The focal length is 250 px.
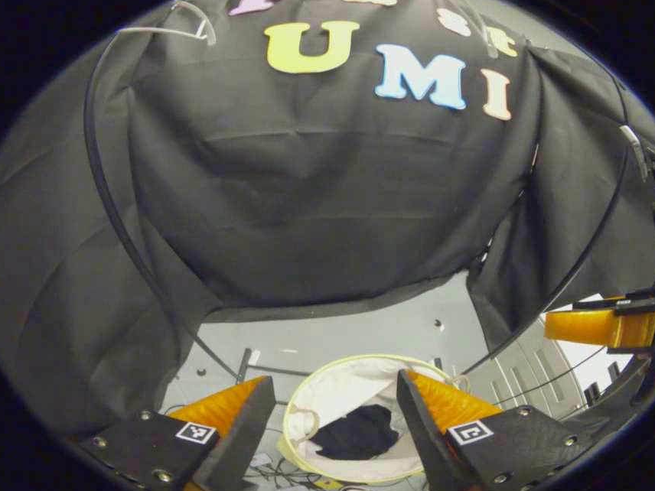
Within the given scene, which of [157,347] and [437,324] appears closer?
[157,347]

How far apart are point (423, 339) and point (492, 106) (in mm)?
1190

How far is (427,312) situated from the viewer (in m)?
1.118

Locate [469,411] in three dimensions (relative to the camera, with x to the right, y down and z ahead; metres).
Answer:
(0.074, 0.097, 0.082)

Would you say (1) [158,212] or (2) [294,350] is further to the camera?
(2) [294,350]

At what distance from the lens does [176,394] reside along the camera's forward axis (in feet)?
2.581

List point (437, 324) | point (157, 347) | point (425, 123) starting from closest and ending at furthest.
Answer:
point (425, 123) → point (157, 347) → point (437, 324)

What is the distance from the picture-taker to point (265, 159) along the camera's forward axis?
0.701 meters

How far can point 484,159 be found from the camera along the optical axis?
2.541 feet

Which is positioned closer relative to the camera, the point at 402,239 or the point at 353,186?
the point at 353,186

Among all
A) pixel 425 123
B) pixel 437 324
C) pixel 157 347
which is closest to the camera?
pixel 425 123

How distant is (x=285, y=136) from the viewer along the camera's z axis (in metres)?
0.669

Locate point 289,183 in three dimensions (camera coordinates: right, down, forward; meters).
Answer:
(-0.123, -0.228, 0.765)

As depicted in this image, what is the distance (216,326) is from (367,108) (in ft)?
4.247

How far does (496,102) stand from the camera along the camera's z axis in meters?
0.609

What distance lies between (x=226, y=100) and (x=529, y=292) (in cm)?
151.5

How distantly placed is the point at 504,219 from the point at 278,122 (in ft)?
3.563

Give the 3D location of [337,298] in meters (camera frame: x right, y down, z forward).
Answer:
(0.049, 0.290, 1.146)

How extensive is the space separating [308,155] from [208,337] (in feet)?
3.558

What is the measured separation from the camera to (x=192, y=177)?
68.9cm

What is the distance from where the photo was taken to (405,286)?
1201mm

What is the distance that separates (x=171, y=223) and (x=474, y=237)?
129.1cm

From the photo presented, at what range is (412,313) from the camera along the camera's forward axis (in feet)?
3.690
